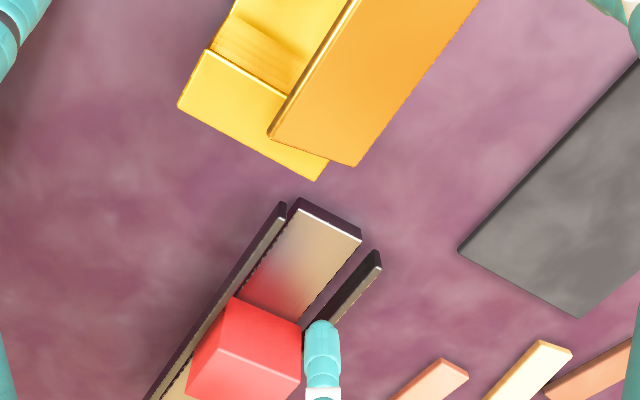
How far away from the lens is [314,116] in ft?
0.549

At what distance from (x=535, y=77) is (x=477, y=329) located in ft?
0.657

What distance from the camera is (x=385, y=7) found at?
0.150 metres

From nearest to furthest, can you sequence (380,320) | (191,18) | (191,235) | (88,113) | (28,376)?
(191,18) → (88,113) → (191,235) → (380,320) → (28,376)

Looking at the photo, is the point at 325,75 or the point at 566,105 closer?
the point at 325,75

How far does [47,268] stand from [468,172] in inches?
11.63

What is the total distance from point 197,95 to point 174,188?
0.419ft

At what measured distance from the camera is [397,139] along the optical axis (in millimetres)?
311

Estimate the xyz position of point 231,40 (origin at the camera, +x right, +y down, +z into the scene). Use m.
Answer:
(-0.039, -0.071, 0.226)

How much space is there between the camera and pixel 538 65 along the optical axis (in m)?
0.289

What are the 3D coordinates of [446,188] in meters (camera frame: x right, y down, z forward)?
(0.082, -0.007, 0.330)

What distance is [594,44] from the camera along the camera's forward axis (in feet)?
0.929

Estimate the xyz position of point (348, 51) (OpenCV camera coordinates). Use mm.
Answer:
(9, -45, 155)

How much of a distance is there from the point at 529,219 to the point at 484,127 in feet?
0.241

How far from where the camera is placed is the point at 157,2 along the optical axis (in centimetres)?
26.8

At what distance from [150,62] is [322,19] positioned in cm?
9.9

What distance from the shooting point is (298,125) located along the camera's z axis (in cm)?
16.7

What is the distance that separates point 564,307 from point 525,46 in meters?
0.201

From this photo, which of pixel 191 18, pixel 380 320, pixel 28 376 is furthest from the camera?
pixel 28 376

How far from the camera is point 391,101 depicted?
175 millimetres

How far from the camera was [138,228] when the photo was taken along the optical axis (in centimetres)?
34.2

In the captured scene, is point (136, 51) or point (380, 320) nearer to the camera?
point (136, 51)
